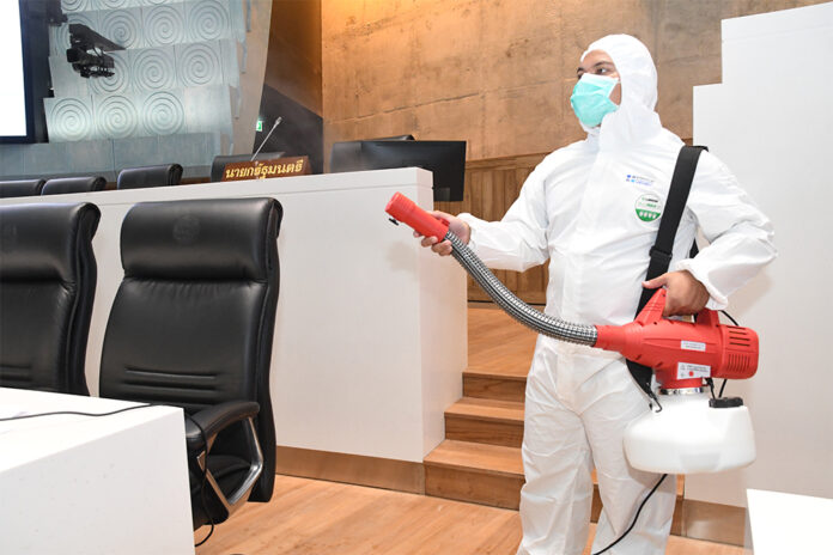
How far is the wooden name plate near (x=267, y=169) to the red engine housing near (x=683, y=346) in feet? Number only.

7.9

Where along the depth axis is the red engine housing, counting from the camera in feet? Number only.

5.9

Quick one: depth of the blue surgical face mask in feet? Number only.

7.0

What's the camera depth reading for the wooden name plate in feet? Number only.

12.3

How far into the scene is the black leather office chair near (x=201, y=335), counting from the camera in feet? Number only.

7.7

